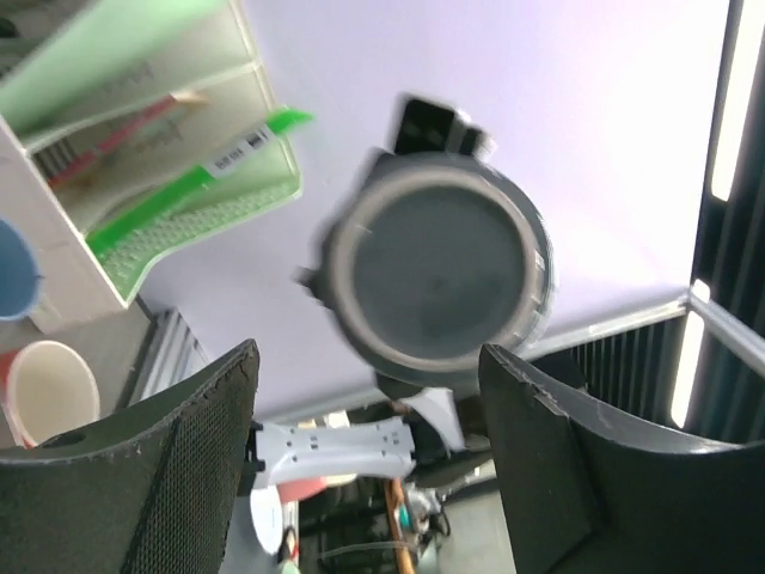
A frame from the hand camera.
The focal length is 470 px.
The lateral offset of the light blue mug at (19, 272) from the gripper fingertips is 25.8 cm to the left.
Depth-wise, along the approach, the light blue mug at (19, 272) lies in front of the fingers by 14.5 cm.
